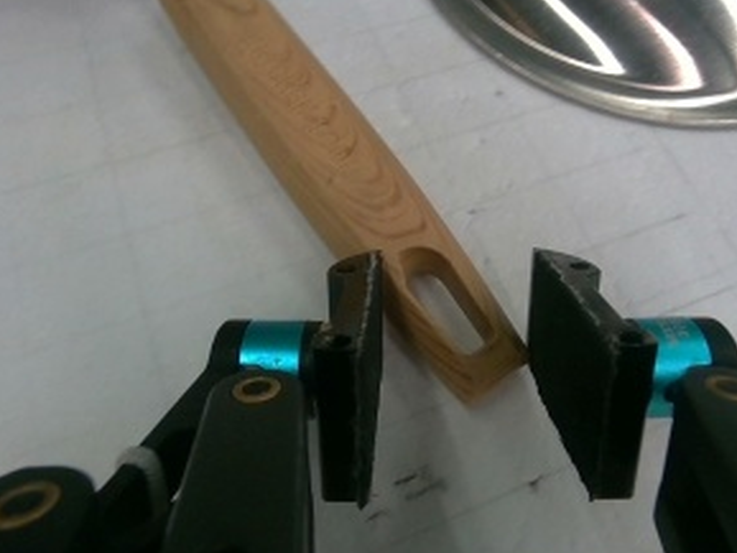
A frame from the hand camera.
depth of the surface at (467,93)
That's 14.0 centimetres.
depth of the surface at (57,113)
That's 13.9 centimetres.
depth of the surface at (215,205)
That's 12.8 centimetres.
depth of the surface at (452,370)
That's 10.5 centimetres.
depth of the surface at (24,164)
That's 13.3 centimetres.
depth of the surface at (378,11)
That's 15.1 centimetres.
